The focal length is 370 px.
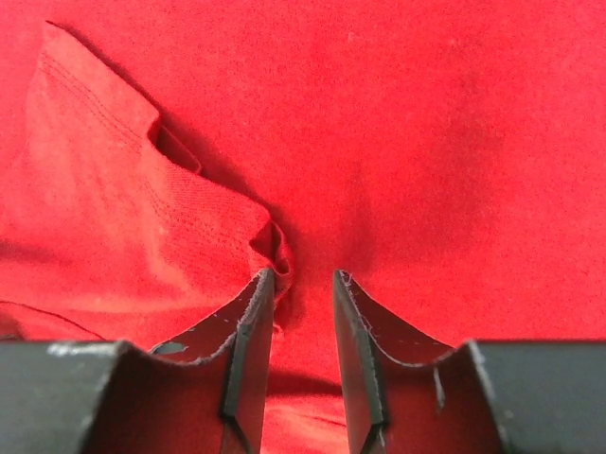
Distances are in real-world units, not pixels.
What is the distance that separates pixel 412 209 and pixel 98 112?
0.483 ft

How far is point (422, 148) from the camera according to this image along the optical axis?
13.1cm

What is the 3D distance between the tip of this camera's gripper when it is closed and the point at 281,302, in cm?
1.6

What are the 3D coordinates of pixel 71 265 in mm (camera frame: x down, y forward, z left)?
(19, 200, 128)

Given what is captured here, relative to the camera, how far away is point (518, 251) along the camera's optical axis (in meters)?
0.128

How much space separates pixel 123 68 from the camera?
0.548ft

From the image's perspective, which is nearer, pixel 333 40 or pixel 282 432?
pixel 333 40

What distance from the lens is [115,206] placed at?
18.1 cm

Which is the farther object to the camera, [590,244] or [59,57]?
[59,57]

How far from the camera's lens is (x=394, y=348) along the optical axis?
0.074 metres

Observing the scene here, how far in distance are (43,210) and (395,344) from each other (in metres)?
0.203

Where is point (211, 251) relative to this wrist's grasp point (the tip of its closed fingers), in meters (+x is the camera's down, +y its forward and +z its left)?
(-0.011, 0.009, 0.039)

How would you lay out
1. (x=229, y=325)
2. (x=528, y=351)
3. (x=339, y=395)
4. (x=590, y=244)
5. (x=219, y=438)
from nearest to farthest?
(x=528, y=351) < (x=219, y=438) < (x=229, y=325) < (x=590, y=244) < (x=339, y=395)

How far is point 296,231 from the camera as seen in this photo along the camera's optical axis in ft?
0.493

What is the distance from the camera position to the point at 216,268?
0.160 meters

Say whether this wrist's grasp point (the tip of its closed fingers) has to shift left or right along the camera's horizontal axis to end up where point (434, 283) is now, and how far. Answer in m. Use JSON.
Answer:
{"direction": "right", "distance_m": 0.050}

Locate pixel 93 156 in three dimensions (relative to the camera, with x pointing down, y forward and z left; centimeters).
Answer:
(-3.6, 17.7, 10.3)

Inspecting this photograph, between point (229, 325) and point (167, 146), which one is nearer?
point (229, 325)

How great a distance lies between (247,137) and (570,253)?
125 millimetres

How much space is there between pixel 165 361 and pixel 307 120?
0.118 m

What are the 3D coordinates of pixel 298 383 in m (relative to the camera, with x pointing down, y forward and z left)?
(0.066, 0.161, 0.004)

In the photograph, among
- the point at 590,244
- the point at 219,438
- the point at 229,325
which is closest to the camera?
the point at 219,438

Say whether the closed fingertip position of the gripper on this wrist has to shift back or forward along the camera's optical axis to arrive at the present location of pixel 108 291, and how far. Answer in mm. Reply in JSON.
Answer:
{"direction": "forward", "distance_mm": 43}

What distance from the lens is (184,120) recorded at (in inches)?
6.37

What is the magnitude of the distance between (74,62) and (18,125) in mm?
58

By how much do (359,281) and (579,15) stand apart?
110mm

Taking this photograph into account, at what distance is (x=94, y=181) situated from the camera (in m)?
0.181
